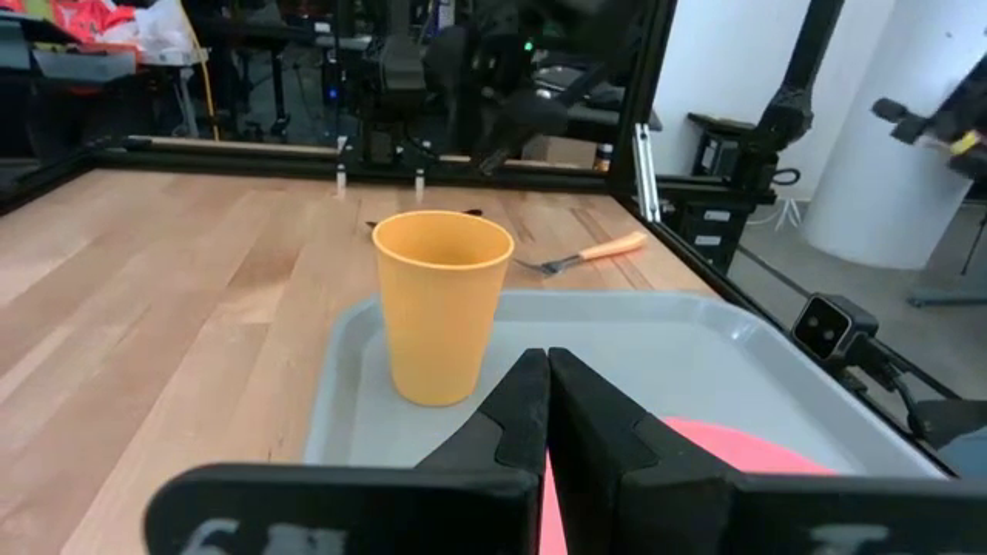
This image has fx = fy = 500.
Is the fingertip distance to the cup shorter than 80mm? No.
